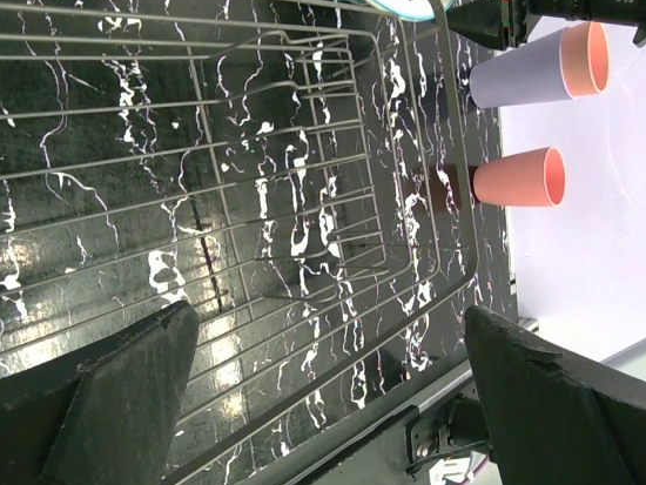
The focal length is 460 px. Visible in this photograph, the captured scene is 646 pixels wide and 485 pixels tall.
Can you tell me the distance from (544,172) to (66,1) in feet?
1.69

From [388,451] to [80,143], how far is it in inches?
16.91

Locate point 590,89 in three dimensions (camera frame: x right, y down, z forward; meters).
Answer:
(0.321, -0.183, 0.537)

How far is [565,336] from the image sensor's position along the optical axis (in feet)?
2.57

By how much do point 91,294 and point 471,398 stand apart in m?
0.48

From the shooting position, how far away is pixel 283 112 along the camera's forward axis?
16.11 inches

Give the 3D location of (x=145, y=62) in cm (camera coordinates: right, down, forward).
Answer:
(-12.4, -12.5, 32.4)

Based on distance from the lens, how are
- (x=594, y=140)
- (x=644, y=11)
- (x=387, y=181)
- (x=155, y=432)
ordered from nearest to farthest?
(x=155, y=432), (x=644, y=11), (x=387, y=181), (x=594, y=140)

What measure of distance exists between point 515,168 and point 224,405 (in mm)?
461

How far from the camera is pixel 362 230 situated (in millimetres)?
482

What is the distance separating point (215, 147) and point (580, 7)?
0.34 meters

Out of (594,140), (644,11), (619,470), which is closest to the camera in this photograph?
(619,470)

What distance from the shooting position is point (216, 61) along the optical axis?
363mm

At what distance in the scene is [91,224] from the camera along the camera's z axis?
29.8cm

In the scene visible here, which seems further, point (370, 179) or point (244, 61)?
point (370, 179)

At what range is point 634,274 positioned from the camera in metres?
0.69

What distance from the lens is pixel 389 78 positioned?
51.6 centimetres

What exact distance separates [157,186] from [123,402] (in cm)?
25.5

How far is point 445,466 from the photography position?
1.892 feet

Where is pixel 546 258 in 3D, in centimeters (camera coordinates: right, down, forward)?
(39.0, 2.9, 78.1)

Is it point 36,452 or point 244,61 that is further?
point 244,61

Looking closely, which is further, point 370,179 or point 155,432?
point 370,179

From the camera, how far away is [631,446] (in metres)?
0.07
